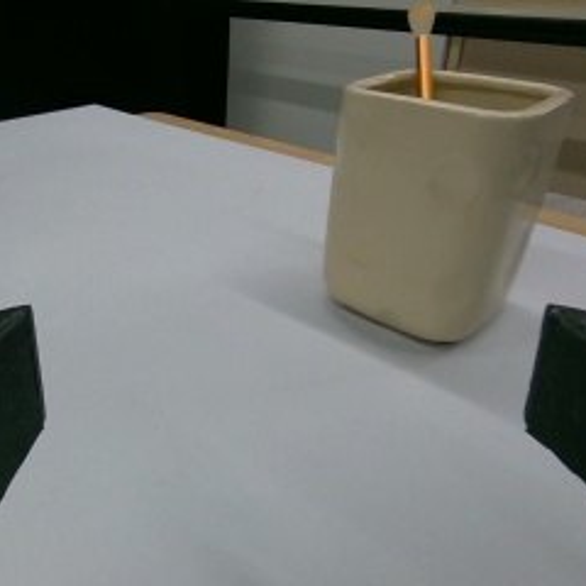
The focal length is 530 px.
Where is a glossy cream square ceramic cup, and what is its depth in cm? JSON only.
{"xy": [445, 159], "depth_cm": 20.3}
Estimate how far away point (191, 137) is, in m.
0.56
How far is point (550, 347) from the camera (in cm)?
8.1
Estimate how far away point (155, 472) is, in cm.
18.2
